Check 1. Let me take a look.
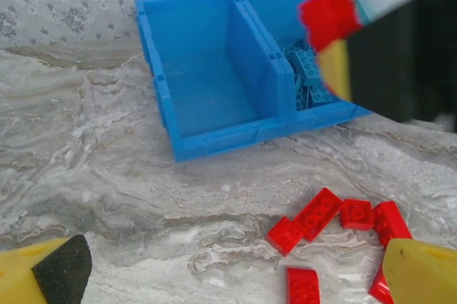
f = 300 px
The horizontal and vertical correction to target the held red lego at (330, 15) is 59 millimetres right and 63 millimetres up.
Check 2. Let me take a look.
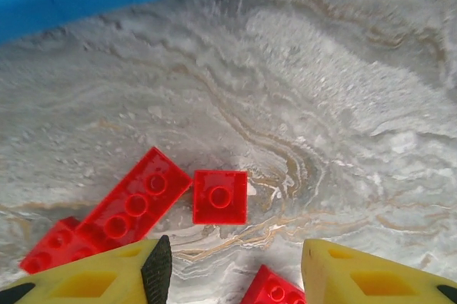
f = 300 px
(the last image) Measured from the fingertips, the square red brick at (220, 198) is 90 millimetres away.
